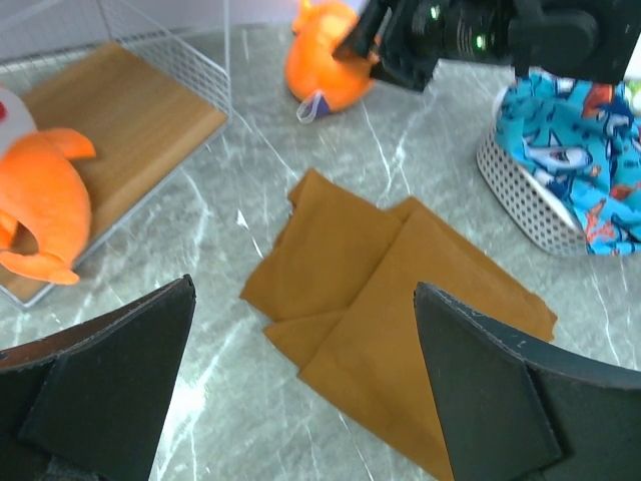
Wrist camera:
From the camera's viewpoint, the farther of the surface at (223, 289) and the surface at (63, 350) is the surface at (223, 289).
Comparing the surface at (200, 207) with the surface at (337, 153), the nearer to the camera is the surface at (200, 207).
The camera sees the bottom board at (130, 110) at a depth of 45.5 cm.
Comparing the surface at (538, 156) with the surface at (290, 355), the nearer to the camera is the surface at (290, 355).
